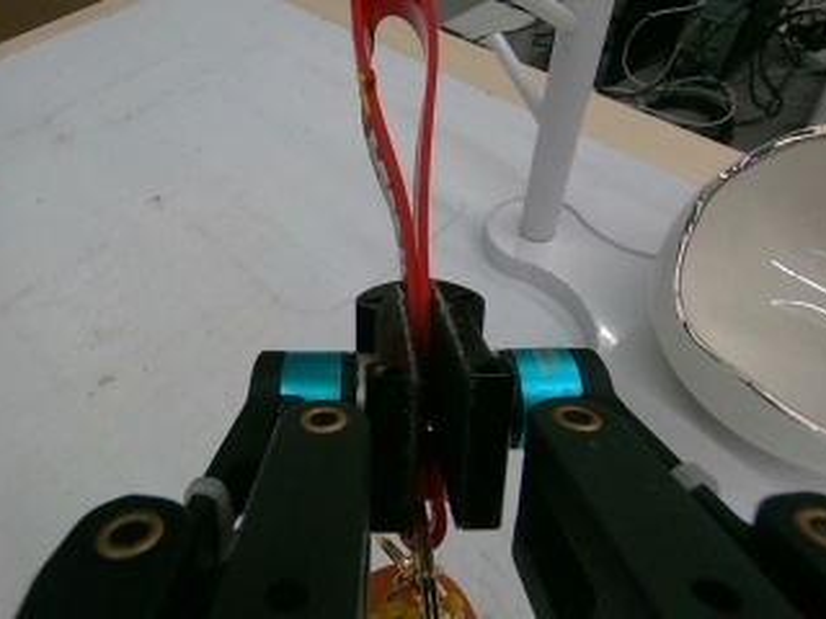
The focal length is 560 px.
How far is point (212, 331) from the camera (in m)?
0.312
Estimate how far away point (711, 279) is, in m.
0.257
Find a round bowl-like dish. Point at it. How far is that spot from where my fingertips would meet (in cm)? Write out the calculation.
Where the fingertips would meet: pixel (399, 351), depth ≈ 11.2 cm
Round bowl-like dish: pixel (780, 261), depth ≈ 24.9 cm
Ahead = object depth - fingertip depth = 24.9 - 11.2 = 13.7 cm
Right of the fingertips ≈ 18.2 cm
Down from the fingertips ≈ -3.0 cm
Straight-line distance = √(ahead² + right² + down²) = √(13.7² + 18.2² + (-3.0)²) = 23.0 cm
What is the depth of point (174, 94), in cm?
46.7
